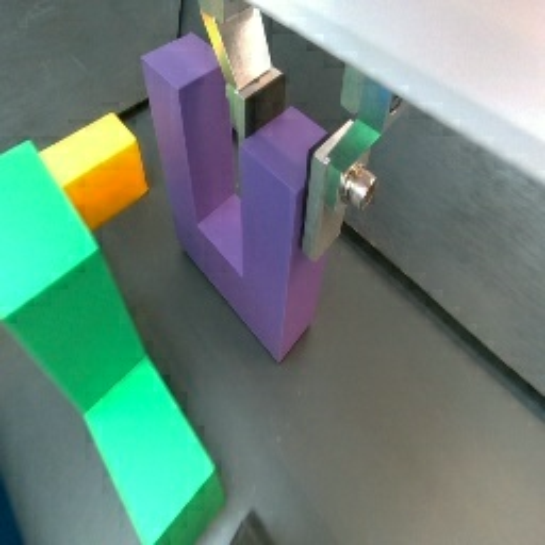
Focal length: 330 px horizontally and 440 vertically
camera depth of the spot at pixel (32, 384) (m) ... 0.191
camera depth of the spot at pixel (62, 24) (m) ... 0.282
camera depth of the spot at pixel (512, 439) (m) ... 0.179
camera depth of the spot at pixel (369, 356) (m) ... 0.201
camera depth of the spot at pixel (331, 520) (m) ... 0.160
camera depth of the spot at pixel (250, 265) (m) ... 0.186
